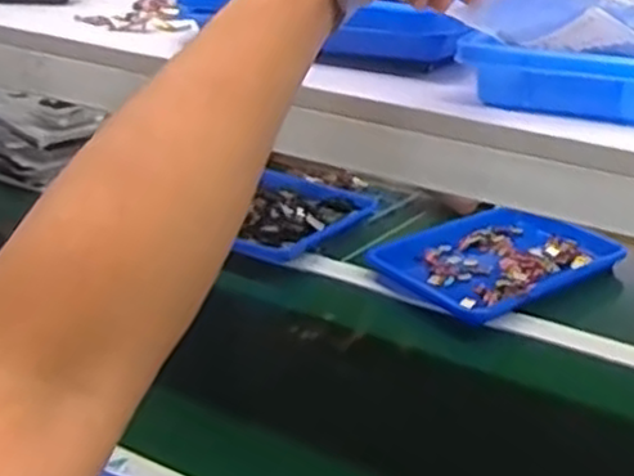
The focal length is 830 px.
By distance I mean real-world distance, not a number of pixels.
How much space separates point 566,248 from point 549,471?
1.144 ft

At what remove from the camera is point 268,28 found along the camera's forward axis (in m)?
0.397

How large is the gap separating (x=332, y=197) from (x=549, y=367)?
0.431 meters

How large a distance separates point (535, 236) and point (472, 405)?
0.969ft

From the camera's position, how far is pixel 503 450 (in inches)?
50.31

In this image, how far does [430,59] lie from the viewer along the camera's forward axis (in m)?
0.611

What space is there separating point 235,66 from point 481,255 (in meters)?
0.847

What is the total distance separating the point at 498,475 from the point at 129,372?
102.5 centimetres

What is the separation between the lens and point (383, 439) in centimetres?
138.7

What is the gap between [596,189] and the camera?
0.492m

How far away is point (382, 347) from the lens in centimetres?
141.6

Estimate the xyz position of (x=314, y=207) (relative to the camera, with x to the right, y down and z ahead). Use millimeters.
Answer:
(4, -48, 1330)

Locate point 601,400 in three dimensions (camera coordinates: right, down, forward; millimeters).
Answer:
(423, 247, 1189)

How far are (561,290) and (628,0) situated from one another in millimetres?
662

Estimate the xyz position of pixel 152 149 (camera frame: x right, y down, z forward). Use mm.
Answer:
(-64, -37, 372)

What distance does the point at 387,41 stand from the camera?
1.991 feet

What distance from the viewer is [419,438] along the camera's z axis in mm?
1352

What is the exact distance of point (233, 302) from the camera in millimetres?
1559
